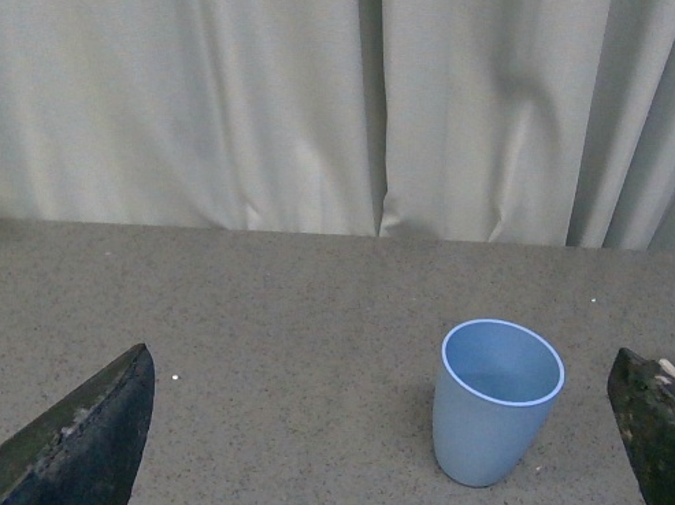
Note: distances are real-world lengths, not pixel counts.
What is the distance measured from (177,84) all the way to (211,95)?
3.7 cm

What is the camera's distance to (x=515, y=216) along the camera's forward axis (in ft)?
2.190

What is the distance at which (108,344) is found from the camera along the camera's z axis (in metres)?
0.491

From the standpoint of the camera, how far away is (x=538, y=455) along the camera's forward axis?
1.372 ft

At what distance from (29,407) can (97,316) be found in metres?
0.117

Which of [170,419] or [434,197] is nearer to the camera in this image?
[170,419]

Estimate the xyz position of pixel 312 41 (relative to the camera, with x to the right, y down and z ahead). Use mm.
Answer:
(-25, -211, 552)

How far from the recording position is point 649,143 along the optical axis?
635 millimetres

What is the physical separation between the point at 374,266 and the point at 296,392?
22.2 centimetres

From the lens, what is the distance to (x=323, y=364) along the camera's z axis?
1.600 feet

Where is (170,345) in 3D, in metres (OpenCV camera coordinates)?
(-0.153, 0.085, 0.495)

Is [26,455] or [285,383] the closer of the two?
[26,455]

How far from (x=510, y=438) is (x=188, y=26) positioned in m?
0.473

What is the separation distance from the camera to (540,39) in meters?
0.550

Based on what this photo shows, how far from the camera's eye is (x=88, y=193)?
647 millimetres

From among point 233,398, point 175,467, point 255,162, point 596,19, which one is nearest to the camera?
point 175,467

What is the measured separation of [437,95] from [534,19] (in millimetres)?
116

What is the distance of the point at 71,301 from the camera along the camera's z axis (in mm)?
538

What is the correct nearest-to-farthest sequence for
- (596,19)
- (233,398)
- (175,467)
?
1. (175,467)
2. (233,398)
3. (596,19)

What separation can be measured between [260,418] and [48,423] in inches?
14.75

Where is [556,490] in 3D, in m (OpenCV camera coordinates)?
(0.160, 0.174, 0.395)

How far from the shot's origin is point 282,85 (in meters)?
0.575
